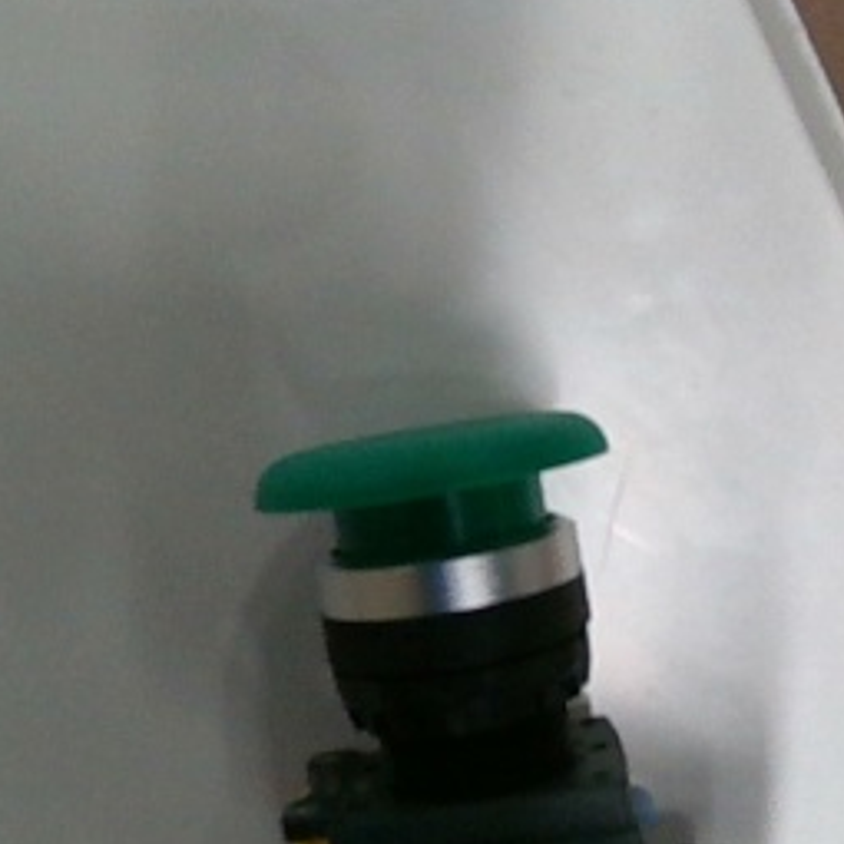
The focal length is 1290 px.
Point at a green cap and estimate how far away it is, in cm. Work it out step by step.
Location: (448, 488)
Edge pixels: (423, 427), (445, 557)
Size in the image = sqrt((445 - 423)^2 + (557 - 427)^2) = 132 px
Actual size ≈ 1.4 cm
Distance = focal length * actual size / size in the image = 1290 * 1.4 / 132 = 13.7 cm
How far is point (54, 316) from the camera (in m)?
0.161
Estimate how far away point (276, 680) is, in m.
0.167
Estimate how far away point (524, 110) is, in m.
0.169
